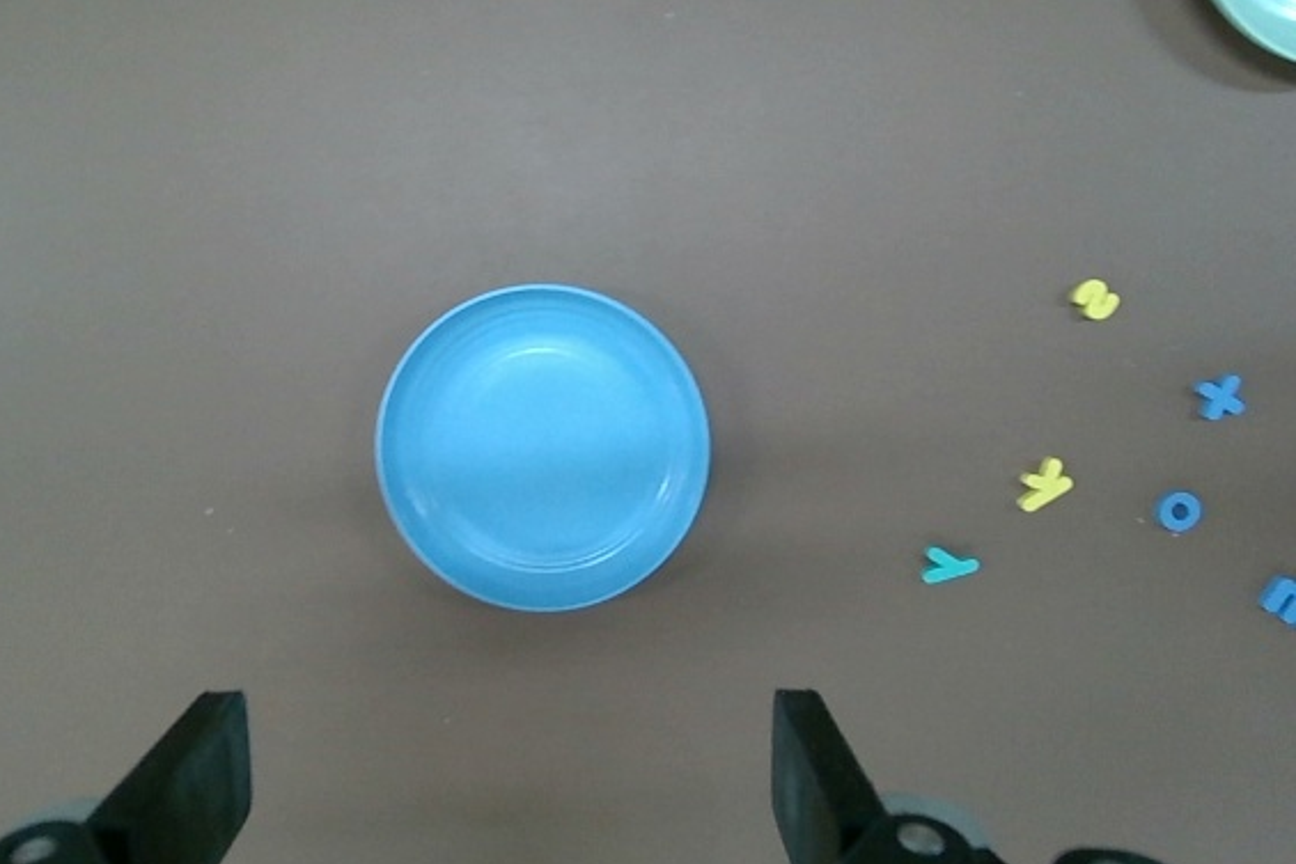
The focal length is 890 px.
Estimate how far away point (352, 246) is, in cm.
54.2
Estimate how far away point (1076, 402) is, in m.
0.544
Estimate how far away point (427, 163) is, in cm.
53.6
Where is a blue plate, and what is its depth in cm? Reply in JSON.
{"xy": [544, 432], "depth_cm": 54.4}
